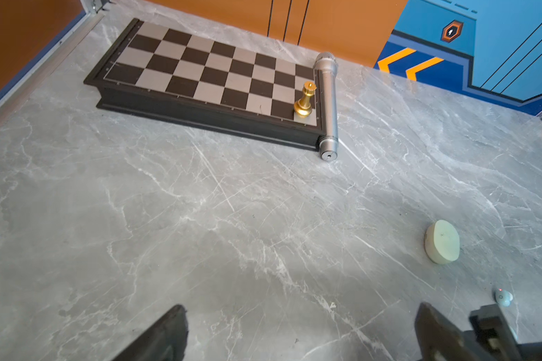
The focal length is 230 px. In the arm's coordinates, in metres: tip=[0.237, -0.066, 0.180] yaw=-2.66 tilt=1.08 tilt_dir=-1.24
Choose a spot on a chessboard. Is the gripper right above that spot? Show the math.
Chessboard: at (172, 75)
Spot straight below the gripper: (251, 339)
Gap right in the image ≈ -0.147 m
Gap up in the image ≈ 0.295 m
Image right, in the arm's axes = (cos(yaw), sin(yaw)) = (cos(-2.66), sin(-2.66)) = (-0.886, -0.463)
Image up, in the arm's axes = (-sin(yaw), cos(yaw)) = (0.463, -0.886)
Move = gap right × image right + gap up × image up = -0.147 × (-0.886, -0.463) + 0.295 × (0.463, -0.886) = (0.267, -0.193) m
New position = tip + move = (0.237, -0.066) + (0.267, -0.193) = (0.504, -0.259) m
Length of the move = √(0.267² + (-0.193)²) = 0.329 m
Lined up (within 0.02 m)? 0.329 ≥ 0.02, so no
